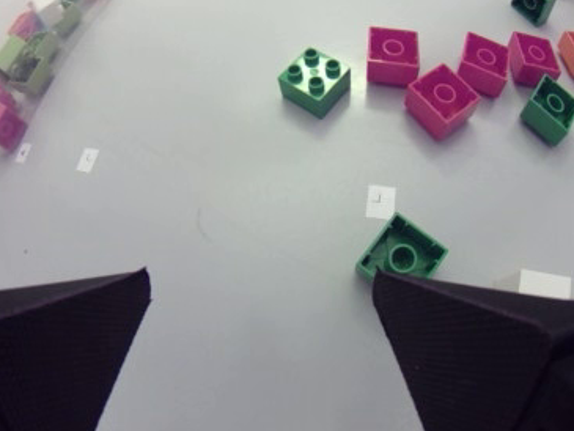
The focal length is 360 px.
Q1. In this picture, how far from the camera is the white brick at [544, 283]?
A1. Depth: 0.132 m.

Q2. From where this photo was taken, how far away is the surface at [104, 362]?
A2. The surface at [104, 362] sits about 0.072 m away.

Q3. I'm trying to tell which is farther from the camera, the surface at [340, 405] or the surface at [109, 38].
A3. The surface at [109, 38], by depth.

